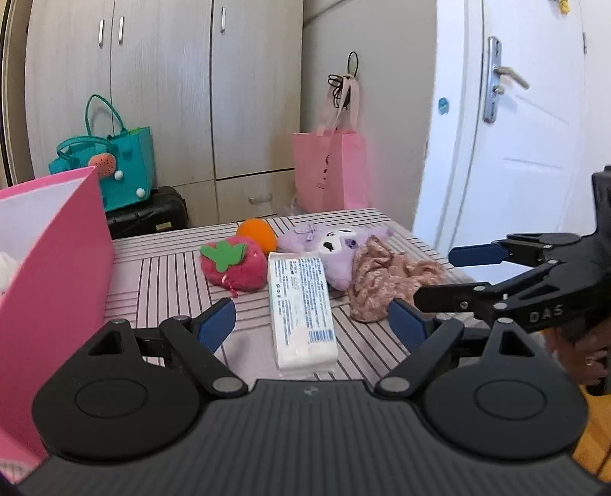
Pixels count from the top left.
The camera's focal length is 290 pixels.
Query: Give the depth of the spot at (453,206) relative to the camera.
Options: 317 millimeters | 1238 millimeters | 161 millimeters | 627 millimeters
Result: 627 millimeters
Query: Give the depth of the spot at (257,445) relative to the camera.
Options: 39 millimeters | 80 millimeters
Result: 39 millimeters
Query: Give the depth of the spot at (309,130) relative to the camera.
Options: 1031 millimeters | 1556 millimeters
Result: 1031 millimeters
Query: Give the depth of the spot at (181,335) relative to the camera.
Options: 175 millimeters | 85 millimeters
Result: 85 millimeters
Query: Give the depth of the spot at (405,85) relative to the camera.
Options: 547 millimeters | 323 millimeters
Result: 547 millimeters
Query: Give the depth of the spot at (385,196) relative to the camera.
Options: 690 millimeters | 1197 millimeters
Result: 690 millimeters
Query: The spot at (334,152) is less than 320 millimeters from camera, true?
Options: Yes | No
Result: No
